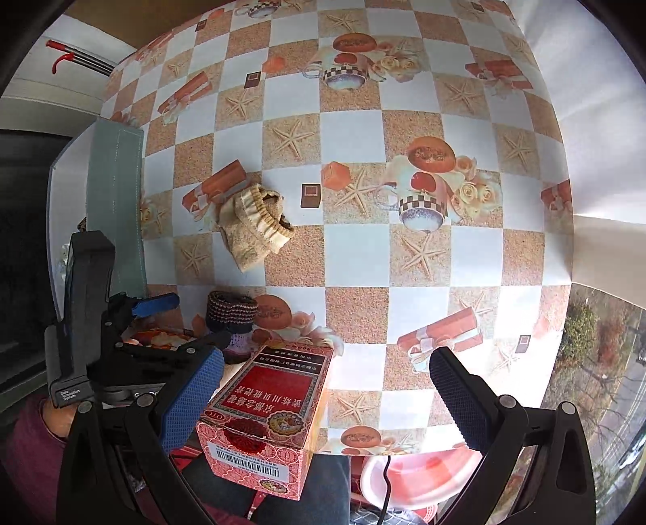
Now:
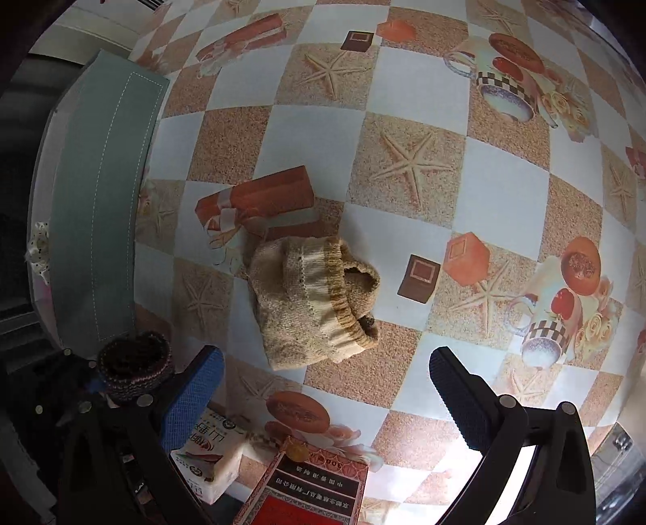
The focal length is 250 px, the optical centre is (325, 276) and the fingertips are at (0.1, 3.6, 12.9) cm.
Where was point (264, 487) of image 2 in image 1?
[251, 362]
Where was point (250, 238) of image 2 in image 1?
[217, 207]
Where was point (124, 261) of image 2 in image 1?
[137, 255]
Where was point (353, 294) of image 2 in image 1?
[270, 207]
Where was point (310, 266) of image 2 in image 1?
[246, 200]
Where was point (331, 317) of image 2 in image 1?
[260, 221]
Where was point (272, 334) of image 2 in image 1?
[236, 248]
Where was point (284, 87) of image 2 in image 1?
[218, 120]
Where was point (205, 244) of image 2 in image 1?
[191, 221]
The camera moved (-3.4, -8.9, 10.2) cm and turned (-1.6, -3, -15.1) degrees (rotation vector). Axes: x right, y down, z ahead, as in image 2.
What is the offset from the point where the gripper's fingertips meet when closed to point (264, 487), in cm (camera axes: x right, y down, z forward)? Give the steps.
Same point in image 1: (251, 362)
Lens distortion: too large to triangulate
Depth by eye ≈ 12.1 cm
Right of the camera ≈ -4.1 cm
Down from the camera ≈ 14.4 cm
Offset = (right, down, depth) − fingertips = (-4.1, 14.4, 12.1) − (0.1, 3.6, 12.9) = (-4.2, 10.8, -0.8) cm
Between the fingers? no
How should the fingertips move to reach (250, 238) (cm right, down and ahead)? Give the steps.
Same point in image 1: (217, 207)
Lens distortion: too large to triangulate
Depth by eye ≈ 15.9 cm
Right of the camera ≈ -5.0 cm
Down from the camera ≈ -2.5 cm
Offset = (right, down, depth) − fingertips = (-5.0, -2.5, 15.9) − (0.1, 3.6, 12.9) = (-5.1, -6.1, 3.0) cm
Between the fingers? no
